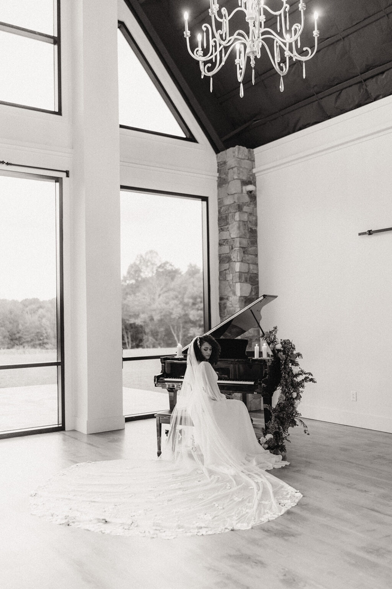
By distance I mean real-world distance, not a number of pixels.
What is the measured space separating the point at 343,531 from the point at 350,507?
47 cm

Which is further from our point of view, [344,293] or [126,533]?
[344,293]

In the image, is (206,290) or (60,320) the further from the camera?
(206,290)

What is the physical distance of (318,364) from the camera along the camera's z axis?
7312 millimetres

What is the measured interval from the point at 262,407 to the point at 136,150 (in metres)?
4.24

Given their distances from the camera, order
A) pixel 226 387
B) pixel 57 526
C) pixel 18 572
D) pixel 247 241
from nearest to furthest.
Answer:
pixel 18 572, pixel 57 526, pixel 226 387, pixel 247 241

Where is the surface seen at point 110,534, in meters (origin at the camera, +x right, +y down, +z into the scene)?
(-0.54, 1.52, 3.44)

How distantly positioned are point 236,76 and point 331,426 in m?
5.00

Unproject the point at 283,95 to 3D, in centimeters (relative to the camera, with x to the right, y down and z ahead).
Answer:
(122, -275, 752)

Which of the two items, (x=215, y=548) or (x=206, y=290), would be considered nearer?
(x=215, y=548)

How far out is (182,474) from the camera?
4555 millimetres

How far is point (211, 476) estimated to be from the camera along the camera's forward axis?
14.6 ft

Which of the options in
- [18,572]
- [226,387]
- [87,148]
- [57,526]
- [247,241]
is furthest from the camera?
[247,241]

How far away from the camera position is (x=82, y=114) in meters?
6.83

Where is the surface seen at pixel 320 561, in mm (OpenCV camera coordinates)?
(688, 1476, 3010)

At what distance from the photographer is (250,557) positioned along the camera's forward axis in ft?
10.0

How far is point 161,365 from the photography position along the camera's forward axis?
6516 millimetres

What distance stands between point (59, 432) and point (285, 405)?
3053 mm

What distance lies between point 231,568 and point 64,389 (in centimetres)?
438

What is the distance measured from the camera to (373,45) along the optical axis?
626 cm

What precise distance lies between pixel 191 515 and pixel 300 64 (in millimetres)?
5812

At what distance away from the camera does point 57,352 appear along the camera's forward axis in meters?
6.91

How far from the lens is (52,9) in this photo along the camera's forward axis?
7.12 metres
